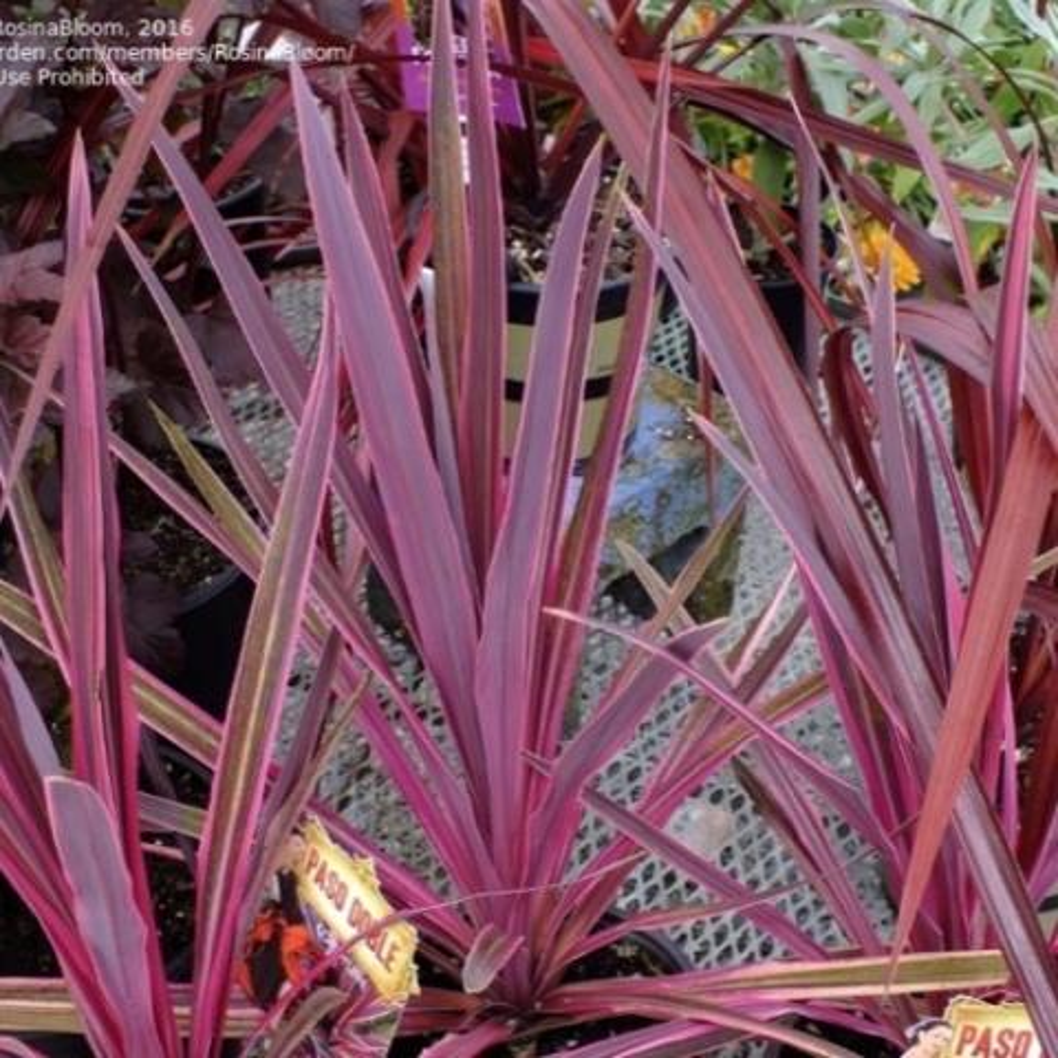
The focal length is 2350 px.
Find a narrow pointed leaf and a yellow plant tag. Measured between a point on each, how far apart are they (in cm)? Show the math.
Narrow pointed leaf: pixel (258, 710), depth ≈ 86.6 cm
Yellow plant tag: pixel (355, 911), depth ≈ 89.6 cm
Gap across the image ≈ 8.6 cm
Depth gap = 89.6 − 86.6 = 3.0 cm
Total distance = √(gap across the image² + depth gap²) = √(8.6² + 3.0²) = 9.1 cm
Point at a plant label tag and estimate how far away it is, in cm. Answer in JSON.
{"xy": [331, 946], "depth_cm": 90.8}
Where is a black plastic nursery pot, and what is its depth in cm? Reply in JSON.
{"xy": [195, 589], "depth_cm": 129.2}
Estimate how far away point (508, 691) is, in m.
0.886
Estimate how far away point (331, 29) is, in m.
1.124
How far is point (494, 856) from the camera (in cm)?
93.9
